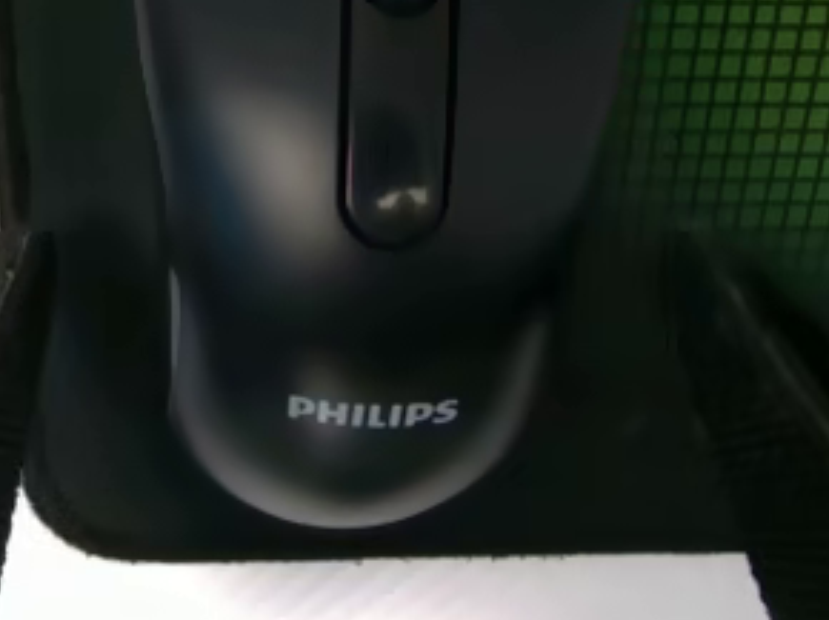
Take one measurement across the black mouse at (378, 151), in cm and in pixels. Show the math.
True size ~ 4.9 cm
Edge pixels: (158, 151), (598, 151)
Size in the image = 598 - 158 = 440 px
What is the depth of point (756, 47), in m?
0.130
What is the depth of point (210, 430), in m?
0.119
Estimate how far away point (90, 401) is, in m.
0.148
